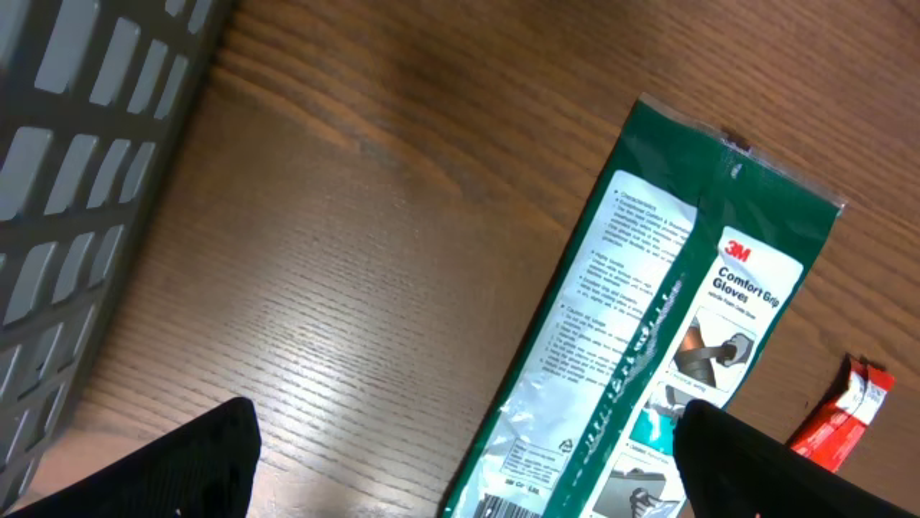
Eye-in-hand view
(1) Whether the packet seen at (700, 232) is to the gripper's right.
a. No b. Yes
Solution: b
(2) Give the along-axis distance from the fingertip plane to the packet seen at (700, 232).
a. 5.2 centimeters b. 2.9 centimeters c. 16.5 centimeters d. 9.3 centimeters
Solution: c
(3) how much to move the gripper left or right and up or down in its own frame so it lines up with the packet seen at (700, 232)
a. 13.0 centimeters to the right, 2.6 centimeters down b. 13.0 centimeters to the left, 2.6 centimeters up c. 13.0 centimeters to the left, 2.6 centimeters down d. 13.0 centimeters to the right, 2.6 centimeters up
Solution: a
